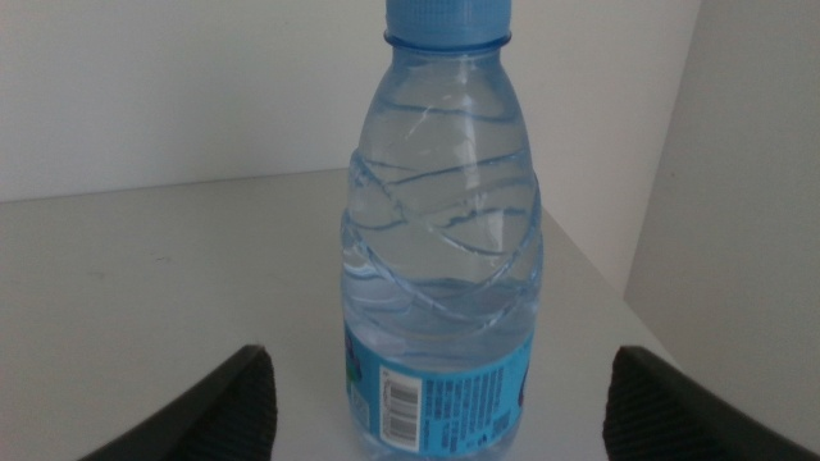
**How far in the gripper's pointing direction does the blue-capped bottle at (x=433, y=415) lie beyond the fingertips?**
Looks like 4.9 centimeters.

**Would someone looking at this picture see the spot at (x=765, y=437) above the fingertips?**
No.

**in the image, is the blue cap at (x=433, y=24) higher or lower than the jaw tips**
The blue cap at (x=433, y=24) is higher in the image.

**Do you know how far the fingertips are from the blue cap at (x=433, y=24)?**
About 10.3 centimeters from the blue cap at (x=433, y=24).

